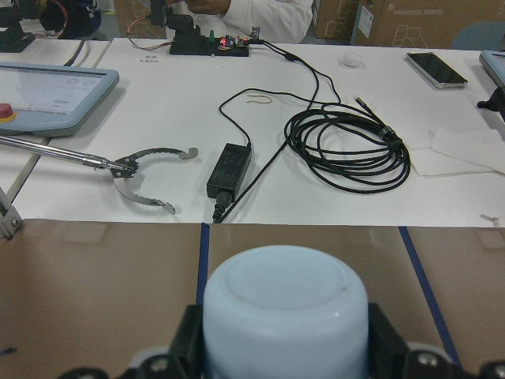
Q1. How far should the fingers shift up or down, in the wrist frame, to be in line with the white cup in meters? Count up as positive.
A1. +0.026

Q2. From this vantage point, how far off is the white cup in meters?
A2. 0.114

